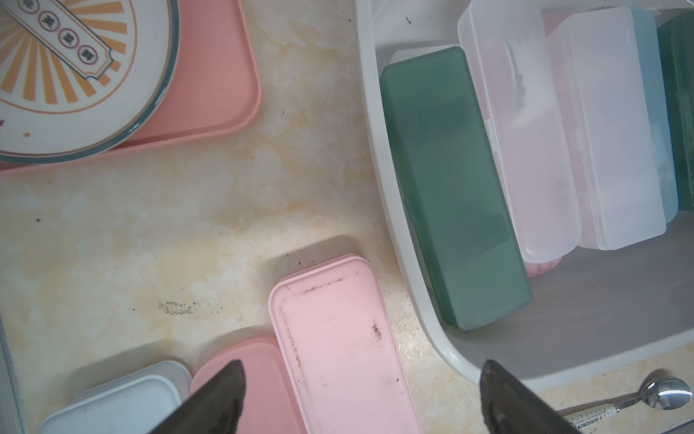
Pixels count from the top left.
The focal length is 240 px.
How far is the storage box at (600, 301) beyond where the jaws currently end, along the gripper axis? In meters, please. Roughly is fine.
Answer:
0.11 m.
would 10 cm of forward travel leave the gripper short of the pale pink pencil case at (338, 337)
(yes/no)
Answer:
No.
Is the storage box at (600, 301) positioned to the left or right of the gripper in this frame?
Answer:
Right.
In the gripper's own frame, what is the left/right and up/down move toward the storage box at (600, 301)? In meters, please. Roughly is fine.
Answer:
Right by 0.23 m and down by 0.07 m.
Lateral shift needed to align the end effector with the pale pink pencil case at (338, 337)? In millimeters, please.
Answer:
Left by 13 mm.
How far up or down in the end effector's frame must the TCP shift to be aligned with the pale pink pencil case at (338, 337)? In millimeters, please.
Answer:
Down by 73 mm.
